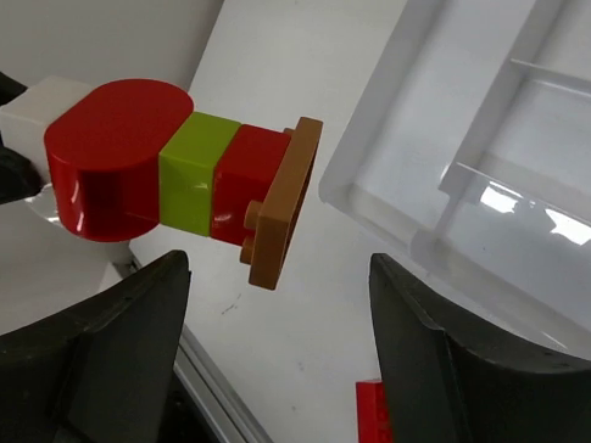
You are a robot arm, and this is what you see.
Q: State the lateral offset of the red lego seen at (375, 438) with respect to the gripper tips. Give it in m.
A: Right: 0.067 metres
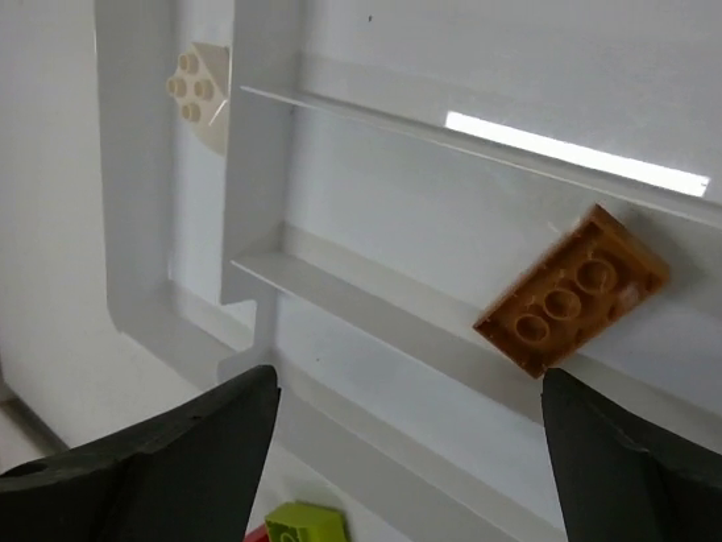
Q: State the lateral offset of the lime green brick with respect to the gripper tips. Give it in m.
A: Left: 0.063 metres
